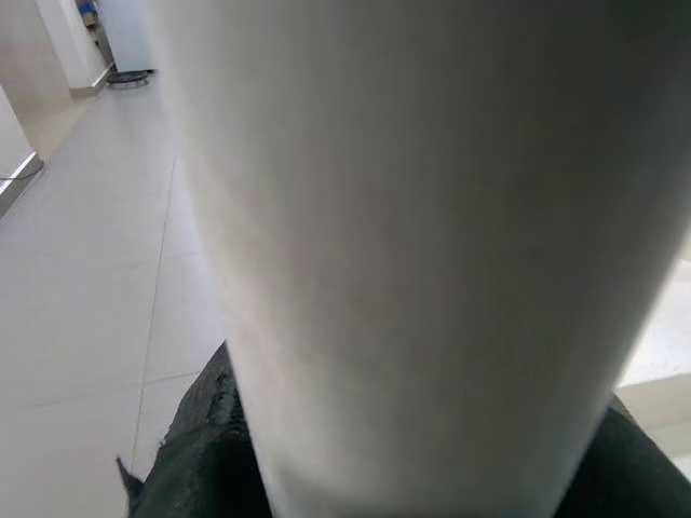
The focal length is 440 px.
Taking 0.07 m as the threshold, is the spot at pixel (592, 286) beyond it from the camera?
No.

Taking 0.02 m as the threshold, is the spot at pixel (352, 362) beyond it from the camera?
Yes.

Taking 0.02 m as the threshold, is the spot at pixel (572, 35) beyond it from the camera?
Yes.

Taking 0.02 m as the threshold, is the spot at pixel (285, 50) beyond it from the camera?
Yes.

